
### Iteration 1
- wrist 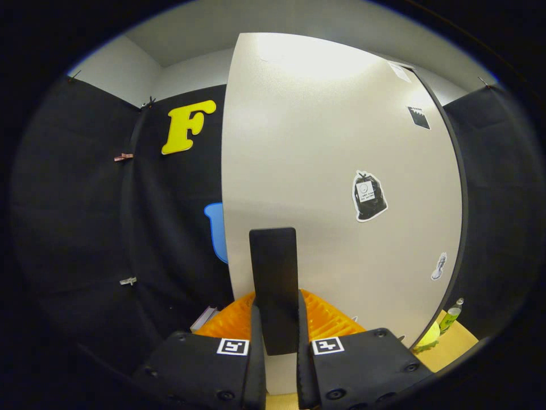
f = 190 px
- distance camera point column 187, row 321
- 657 mm

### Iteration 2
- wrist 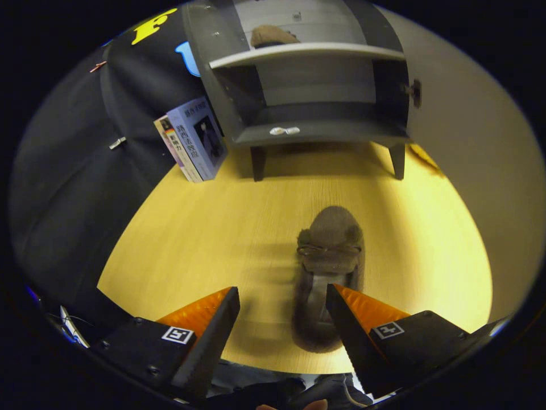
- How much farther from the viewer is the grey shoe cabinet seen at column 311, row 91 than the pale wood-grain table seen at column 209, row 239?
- 132 mm
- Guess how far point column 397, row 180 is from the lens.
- 352 mm

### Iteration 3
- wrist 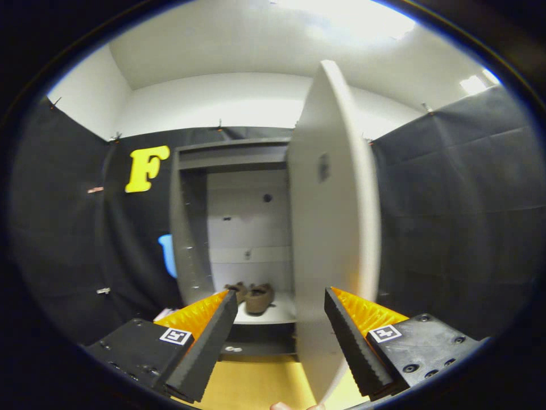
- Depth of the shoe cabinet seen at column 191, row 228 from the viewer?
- 570 mm
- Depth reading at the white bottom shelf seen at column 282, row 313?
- 518 mm
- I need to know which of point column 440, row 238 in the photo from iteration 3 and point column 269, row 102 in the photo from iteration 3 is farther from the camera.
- point column 269, row 102 in the photo from iteration 3
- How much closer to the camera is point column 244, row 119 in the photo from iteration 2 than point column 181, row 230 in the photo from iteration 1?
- 383 mm
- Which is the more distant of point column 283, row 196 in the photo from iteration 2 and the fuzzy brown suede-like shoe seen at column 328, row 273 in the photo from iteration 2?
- point column 283, row 196 in the photo from iteration 2
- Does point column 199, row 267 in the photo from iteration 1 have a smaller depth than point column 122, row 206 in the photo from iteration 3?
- yep
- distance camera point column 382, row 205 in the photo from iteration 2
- 313 mm
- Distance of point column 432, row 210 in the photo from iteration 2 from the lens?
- 279 mm
